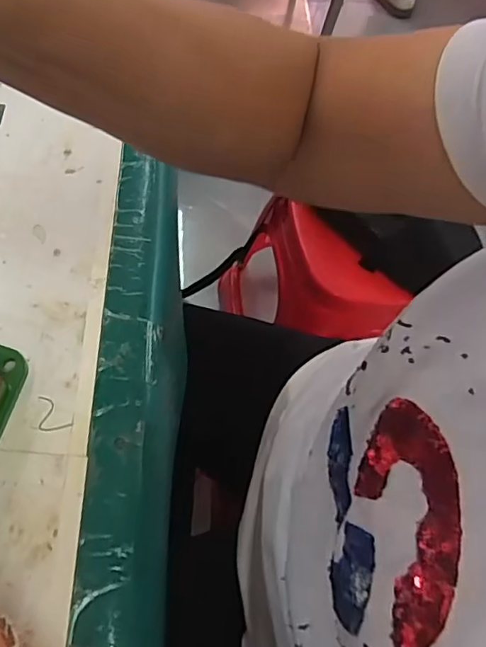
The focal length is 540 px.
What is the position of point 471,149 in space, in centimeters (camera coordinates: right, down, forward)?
(9.2, -7.7, 24.2)

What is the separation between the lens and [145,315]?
1.311 feet

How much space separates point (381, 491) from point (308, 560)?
117 mm

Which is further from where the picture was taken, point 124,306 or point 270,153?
point 124,306

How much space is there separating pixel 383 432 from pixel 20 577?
0.216m

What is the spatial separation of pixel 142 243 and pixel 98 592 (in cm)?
23.3

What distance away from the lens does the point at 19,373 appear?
0.361 meters

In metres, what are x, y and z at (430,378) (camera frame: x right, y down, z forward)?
(0.075, 0.019, 0.267)

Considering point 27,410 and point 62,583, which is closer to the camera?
point 62,583

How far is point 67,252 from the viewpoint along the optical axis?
16.02 inches

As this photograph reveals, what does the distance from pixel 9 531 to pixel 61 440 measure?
0.191 ft

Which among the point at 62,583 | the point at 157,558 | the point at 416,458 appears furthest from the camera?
the point at 157,558

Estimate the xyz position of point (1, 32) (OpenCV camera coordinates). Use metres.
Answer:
(-0.082, -0.099, 0.156)

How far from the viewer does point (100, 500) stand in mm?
348

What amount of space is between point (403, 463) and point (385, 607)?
0.190 feet

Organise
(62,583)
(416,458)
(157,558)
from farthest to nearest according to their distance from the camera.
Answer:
(157,558) > (62,583) > (416,458)

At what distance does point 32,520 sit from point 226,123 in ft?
0.849

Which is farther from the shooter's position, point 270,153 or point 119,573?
point 119,573

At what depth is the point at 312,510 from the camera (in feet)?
1.202

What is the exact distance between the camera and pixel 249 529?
20.40 inches

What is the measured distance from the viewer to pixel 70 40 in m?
0.174

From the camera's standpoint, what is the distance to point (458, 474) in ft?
0.819

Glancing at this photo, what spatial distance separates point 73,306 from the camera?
392mm
